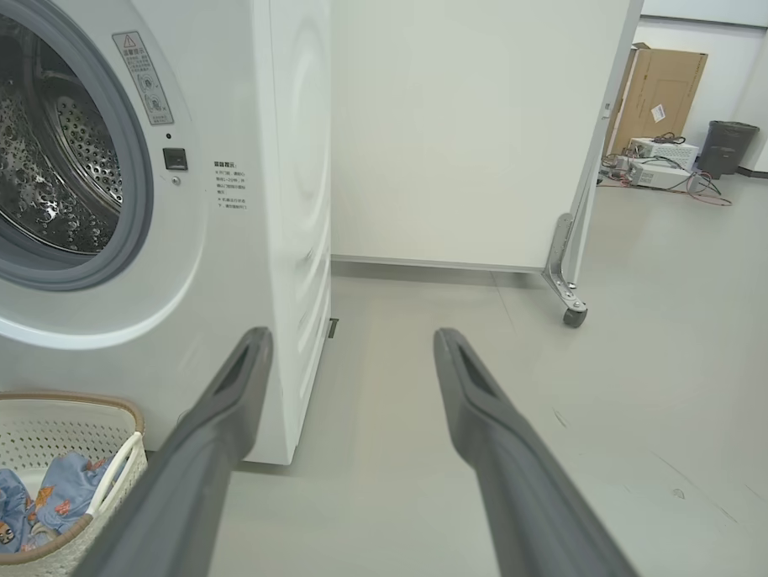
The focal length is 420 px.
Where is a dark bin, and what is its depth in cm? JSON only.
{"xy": [730, 135], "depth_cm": 236.6}
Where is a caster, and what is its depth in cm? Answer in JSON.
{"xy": [574, 316], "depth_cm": 96.2}
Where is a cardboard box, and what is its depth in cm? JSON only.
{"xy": [663, 72], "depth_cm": 244.2}
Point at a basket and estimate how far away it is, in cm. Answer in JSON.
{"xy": [10, 430], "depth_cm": 57.1}
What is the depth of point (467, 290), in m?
1.12
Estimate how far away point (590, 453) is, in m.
0.66
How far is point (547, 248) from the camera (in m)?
1.05
